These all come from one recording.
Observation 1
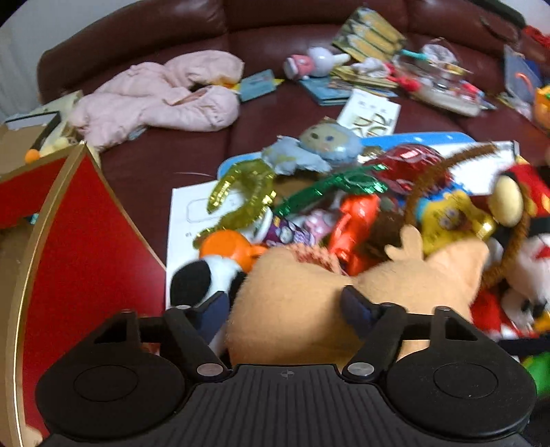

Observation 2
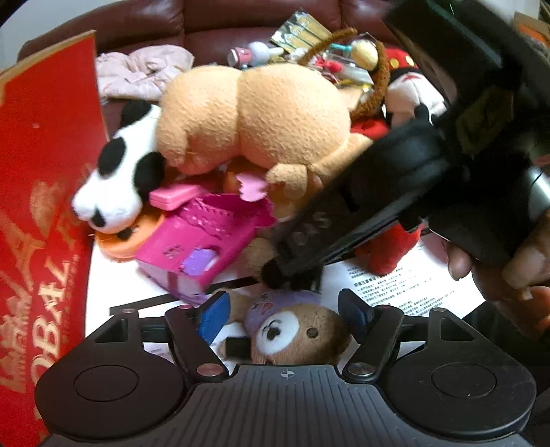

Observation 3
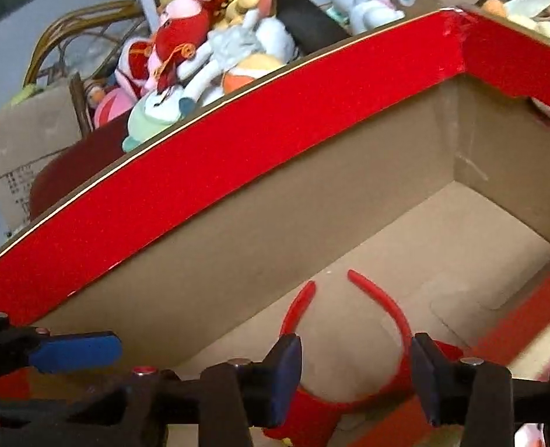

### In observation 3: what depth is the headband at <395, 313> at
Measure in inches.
16.0

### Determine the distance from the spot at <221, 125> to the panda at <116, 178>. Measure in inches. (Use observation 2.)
4.5

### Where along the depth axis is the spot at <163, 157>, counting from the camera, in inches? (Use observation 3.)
12.4

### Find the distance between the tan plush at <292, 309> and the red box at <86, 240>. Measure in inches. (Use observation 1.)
6.4

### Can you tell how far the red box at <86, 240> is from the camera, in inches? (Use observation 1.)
6.0

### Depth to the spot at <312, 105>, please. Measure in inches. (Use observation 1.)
24.0

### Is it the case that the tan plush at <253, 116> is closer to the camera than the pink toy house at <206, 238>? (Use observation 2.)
Yes

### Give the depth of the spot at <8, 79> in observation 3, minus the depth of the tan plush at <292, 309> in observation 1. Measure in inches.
81.8

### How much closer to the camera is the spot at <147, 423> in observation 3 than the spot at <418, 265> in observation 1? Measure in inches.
3.3

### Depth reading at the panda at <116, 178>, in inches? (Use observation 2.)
8.0

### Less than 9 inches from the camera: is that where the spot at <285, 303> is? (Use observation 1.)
Yes

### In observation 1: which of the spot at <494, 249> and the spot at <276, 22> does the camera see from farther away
spot at <276, 22>

